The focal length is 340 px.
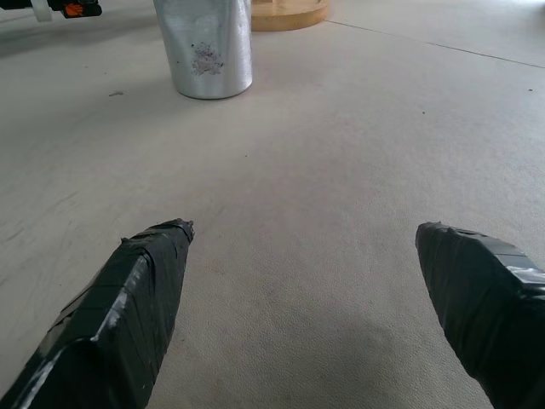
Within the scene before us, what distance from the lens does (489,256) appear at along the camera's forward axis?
70 millimetres

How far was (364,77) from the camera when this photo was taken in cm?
23.3

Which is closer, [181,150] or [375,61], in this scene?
[181,150]

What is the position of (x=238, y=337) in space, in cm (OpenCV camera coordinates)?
(-0.9, 4.1, 10.1)

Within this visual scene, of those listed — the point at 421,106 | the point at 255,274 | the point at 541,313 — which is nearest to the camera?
the point at 541,313

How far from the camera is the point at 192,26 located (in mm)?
181

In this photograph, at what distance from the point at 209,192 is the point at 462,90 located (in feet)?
0.612

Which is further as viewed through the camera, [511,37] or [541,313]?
[511,37]

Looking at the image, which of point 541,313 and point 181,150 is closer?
point 541,313

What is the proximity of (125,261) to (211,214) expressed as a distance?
0.072 m

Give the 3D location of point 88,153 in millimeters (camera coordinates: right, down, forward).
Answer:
(-92, -26, 169)

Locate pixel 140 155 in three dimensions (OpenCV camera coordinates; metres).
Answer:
(-0.064, -0.024, 0.168)

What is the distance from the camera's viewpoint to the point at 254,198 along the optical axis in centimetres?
14.7

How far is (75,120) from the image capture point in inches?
7.48

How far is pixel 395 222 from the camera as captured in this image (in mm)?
137

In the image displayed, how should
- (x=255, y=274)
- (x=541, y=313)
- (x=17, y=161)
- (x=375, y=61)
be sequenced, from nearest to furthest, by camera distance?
(x=541, y=313) → (x=255, y=274) → (x=17, y=161) → (x=375, y=61)

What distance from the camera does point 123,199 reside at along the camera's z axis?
146mm

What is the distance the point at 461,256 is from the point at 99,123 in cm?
18.8

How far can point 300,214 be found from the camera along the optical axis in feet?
0.458

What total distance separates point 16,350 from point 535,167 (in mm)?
226

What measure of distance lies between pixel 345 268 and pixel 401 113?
12.3cm

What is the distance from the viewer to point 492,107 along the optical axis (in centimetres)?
20.6

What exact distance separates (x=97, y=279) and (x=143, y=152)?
0.384ft
